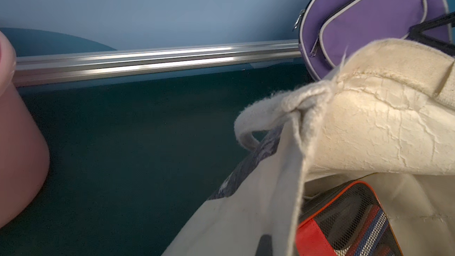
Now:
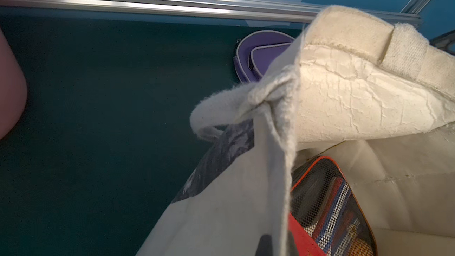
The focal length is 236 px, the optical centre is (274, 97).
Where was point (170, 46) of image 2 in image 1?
[179, 99]
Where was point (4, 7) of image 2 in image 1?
[29, 87]
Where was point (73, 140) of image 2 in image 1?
[89, 206]
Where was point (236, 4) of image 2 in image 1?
[239, 50]
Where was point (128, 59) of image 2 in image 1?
[140, 118]
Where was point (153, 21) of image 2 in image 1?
[163, 78]
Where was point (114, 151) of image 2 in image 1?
[128, 213]
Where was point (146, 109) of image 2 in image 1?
[158, 165]
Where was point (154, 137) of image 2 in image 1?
[166, 193]
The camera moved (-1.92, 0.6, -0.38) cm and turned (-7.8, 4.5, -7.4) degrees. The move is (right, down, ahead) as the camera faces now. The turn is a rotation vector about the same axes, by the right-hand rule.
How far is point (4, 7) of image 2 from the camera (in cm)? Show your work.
In image 1: (29, 87)
Lens distortion: small, but non-square pixels can throw off triangulation
Estimated depth: about 34.2 cm
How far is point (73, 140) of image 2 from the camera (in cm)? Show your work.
In image 1: (89, 206)
Lens distortion: small, but non-square pixels can throw off triangulation
Estimated depth: about 30.3 cm
